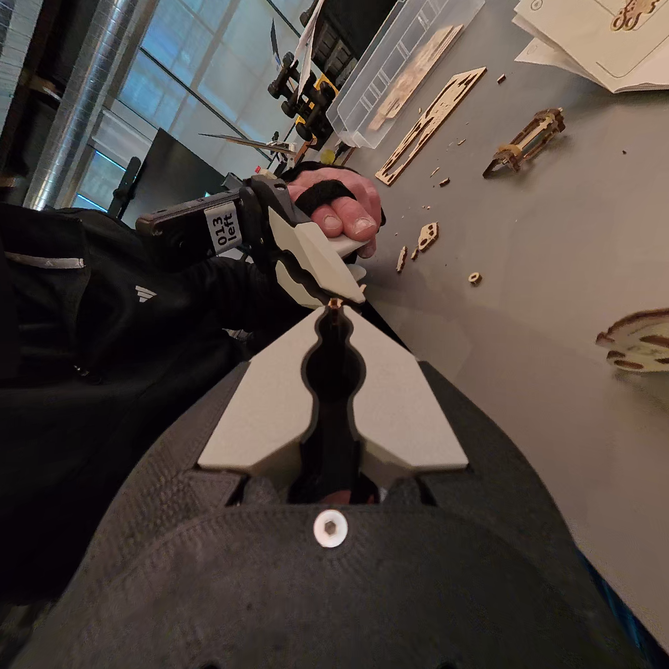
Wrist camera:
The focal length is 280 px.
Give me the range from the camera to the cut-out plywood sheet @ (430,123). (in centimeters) 39.4 centimeters
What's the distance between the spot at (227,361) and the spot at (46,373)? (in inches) 7.2 inches
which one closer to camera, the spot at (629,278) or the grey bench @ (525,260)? the spot at (629,278)
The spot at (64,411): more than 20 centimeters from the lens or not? yes
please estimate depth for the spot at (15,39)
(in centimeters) 220.6 centimeters
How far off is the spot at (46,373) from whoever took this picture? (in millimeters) 271 millimeters
